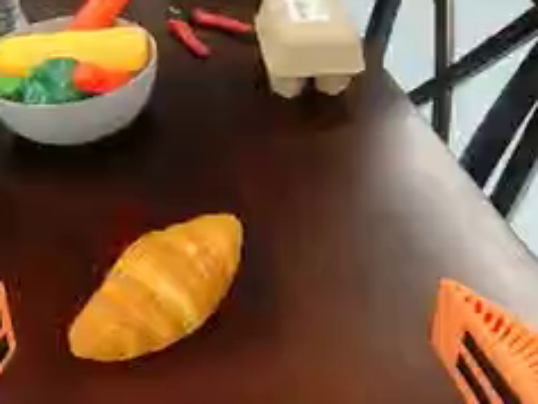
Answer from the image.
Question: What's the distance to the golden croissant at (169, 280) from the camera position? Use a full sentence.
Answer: The distance between the lens and the golden croissant at (169, 280) is 33.7cm.

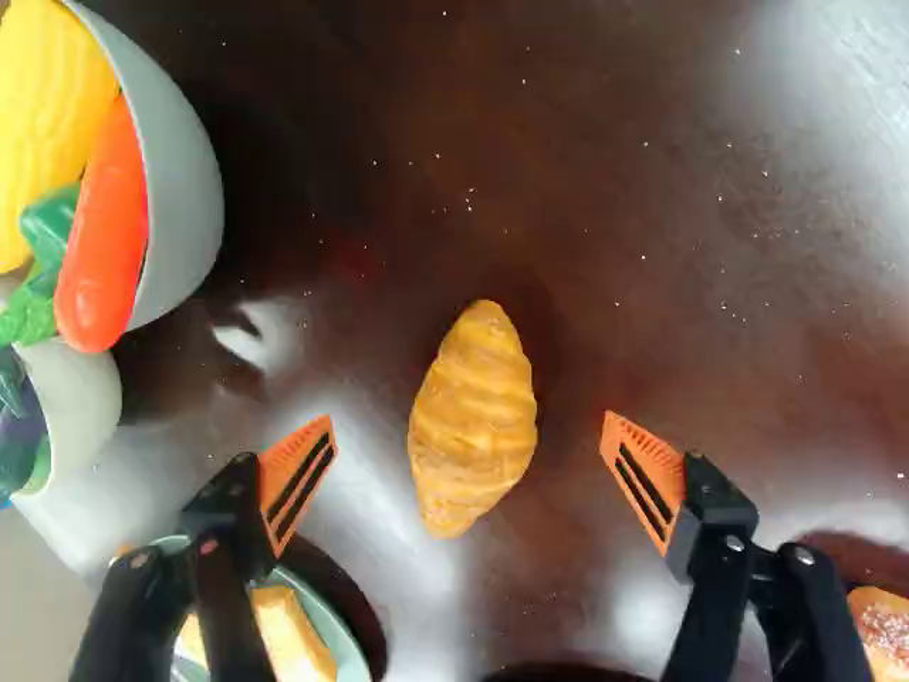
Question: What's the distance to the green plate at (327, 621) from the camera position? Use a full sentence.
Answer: The distance between the lens and the green plate at (327, 621) is 27.3cm.

